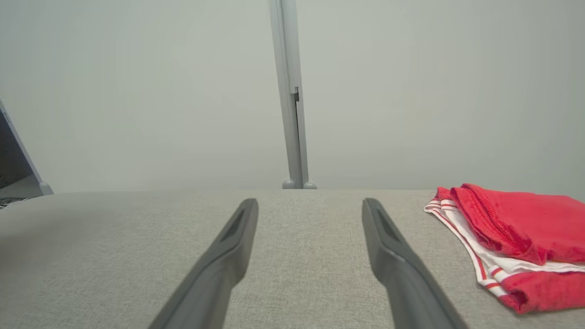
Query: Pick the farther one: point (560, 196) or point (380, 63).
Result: Point (380, 63)
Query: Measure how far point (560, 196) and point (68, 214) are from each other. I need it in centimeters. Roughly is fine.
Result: 74 cm
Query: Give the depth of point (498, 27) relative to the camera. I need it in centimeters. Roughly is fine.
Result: 53 cm
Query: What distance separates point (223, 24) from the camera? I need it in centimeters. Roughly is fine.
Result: 66 cm
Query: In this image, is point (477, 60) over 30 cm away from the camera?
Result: Yep
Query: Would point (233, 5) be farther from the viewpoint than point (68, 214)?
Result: Yep
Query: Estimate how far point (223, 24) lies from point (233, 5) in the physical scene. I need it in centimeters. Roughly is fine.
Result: 5 cm
